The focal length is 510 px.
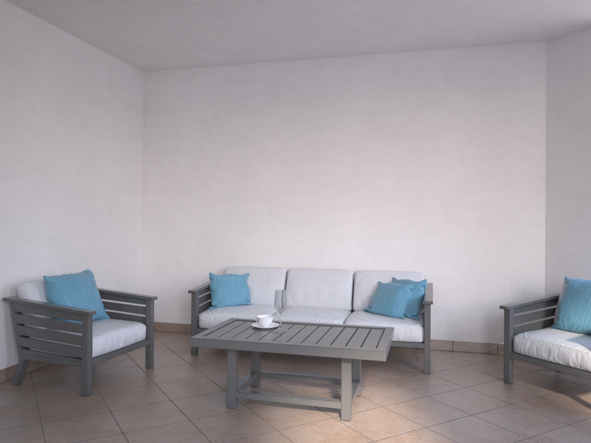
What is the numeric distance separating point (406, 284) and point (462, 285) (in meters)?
0.72

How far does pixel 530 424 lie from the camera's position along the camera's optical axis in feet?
10.3

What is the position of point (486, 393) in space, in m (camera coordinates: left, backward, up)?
(-1.38, -3.69, -1.24)

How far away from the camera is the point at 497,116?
15.7 ft

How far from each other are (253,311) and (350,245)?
3.93ft

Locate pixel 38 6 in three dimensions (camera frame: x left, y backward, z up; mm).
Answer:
(1999, -3987, 1679)

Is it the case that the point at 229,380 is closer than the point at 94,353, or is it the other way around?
the point at 229,380

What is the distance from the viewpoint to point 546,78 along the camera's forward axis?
468cm

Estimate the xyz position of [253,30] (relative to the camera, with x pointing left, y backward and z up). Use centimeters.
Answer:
(37, -448, 167)

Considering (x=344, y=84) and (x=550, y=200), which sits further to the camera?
(x=344, y=84)

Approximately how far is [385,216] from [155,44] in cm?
275

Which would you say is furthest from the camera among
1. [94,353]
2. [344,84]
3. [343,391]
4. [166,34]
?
[344,84]

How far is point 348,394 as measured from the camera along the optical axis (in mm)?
3166

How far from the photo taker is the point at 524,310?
404 cm

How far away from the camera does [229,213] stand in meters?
5.47

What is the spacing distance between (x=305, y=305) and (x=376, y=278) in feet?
2.38

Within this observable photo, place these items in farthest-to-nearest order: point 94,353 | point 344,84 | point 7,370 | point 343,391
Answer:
point 344,84 > point 7,370 > point 94,353 > point 343,391

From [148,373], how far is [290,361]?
120 centimetres

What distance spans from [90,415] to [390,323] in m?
2.35

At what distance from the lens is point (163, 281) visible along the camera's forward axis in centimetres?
568

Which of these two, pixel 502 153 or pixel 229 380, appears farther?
pixel 502 153

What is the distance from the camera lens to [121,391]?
3682 mm

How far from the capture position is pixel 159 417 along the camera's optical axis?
321 cm
